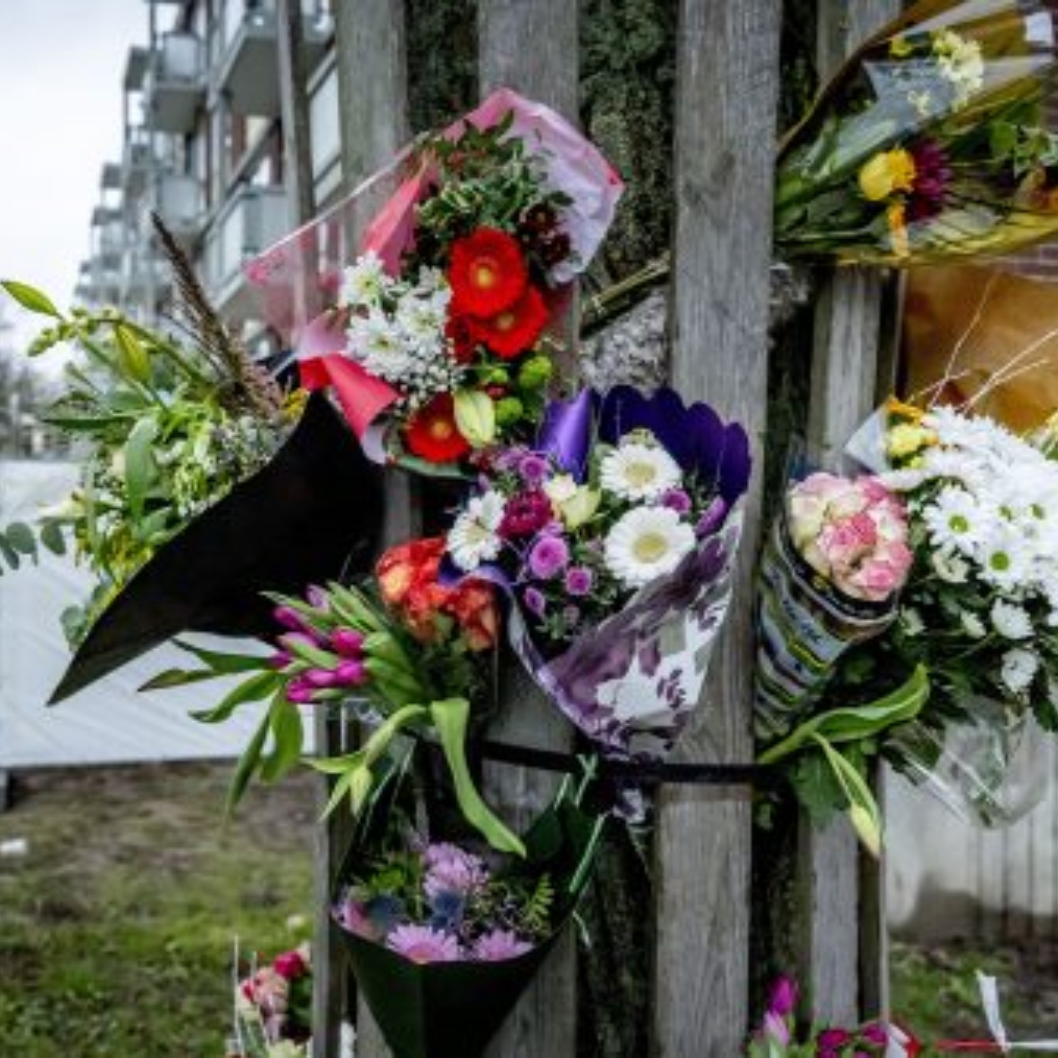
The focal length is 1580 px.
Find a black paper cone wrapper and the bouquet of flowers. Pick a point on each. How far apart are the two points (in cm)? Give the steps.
Black paper cone wrapper: pixel (245, 552), depth ~ 154.4 cm
Bouquet of flowers: pixel (179, 483), depth ~ 162.1 cm
Gap in the image plane ~ 10.1 cm
Depth gap = 162.1 - 154.4 = 7.7 cm
Distance = sqrt(gap in the image plane**2 + depth gap**2) = sqrt(10.1**2 + 7.7**2) = 12.7 cm
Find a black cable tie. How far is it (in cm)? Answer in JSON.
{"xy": [621, 765], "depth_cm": 151.5}
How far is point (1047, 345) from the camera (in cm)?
164.0
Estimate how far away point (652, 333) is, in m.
1.58
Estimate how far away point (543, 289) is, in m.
1.50
